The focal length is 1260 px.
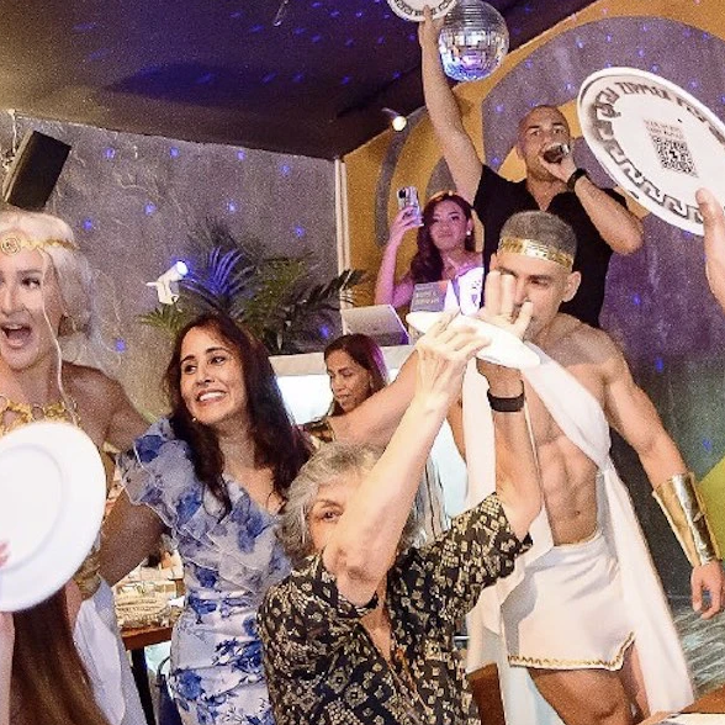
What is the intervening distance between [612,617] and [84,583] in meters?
1.41

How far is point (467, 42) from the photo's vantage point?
5.13 m

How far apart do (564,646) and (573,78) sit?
4.77 metres

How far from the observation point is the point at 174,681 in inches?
110

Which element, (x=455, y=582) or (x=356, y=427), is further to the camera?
(x=356, y=427)

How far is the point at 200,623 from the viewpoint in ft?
9.05

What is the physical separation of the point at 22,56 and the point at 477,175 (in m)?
2.05

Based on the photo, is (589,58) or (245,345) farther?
(589,58)

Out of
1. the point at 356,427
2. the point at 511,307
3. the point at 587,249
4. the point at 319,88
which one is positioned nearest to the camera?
the point at 511,307

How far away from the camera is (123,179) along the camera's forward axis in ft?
21.6

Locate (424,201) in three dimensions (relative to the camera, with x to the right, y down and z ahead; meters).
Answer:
(0.39, -1.00, 7.87)

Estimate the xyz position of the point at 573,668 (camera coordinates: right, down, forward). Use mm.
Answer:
(562, 815, 3296)

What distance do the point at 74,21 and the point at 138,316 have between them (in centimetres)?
169

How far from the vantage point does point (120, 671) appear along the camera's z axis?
109 inches

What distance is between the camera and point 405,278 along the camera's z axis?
7.18 meters

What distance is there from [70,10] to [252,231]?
2106 millimetres

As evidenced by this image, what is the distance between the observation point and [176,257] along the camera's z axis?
22.2 feet

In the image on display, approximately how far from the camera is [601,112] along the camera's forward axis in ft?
5.16

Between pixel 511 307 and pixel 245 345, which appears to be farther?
pixel 245 345

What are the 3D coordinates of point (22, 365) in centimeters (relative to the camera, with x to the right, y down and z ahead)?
(-77, 1, 289)

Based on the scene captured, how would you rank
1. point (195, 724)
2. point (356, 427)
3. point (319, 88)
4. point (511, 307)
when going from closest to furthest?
1. point (511, 307)
2. point (195, 724)
3. point (356, 427)
4. point (319, 88)

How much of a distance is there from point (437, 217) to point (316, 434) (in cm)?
209

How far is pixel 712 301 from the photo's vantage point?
695 centimetres
